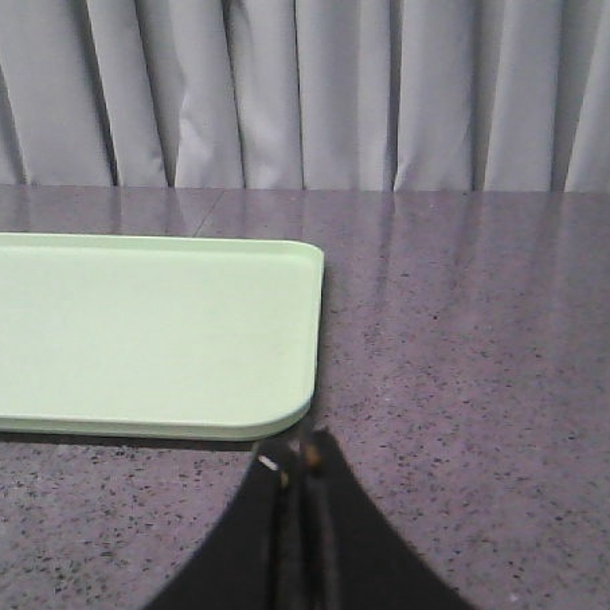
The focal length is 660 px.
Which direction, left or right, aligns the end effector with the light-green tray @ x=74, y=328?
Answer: left
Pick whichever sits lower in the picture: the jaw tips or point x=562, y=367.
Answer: the jaw tips
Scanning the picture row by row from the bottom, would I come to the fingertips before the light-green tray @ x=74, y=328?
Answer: yes
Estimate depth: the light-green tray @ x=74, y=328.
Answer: around 396mm
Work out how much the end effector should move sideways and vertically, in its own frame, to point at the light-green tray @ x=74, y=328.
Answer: left by 131mm, down by 80mm
